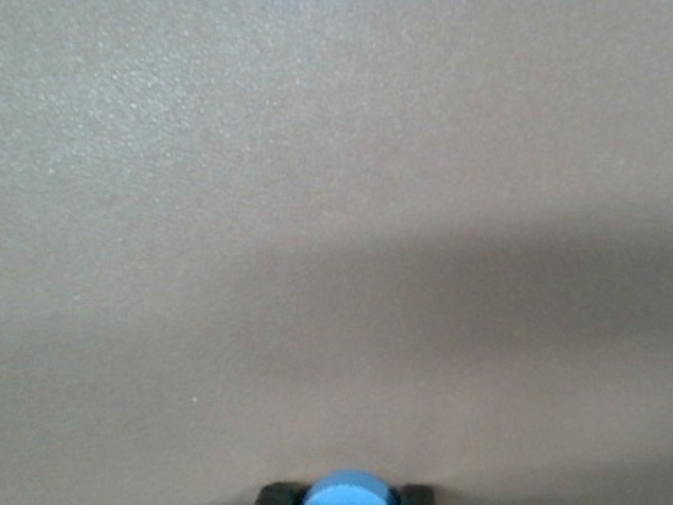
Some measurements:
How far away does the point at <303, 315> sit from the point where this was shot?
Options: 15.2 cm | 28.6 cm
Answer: 15.2 cm
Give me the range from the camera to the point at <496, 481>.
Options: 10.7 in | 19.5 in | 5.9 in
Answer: 5.9 in
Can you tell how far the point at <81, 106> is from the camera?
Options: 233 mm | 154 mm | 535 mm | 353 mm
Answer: 154 mm
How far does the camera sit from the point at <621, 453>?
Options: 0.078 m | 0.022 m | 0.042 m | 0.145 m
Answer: 0.145 m
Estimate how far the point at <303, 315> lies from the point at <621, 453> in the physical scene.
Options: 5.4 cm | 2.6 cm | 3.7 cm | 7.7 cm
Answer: 7.7 cm
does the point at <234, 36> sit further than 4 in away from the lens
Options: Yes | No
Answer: Yes
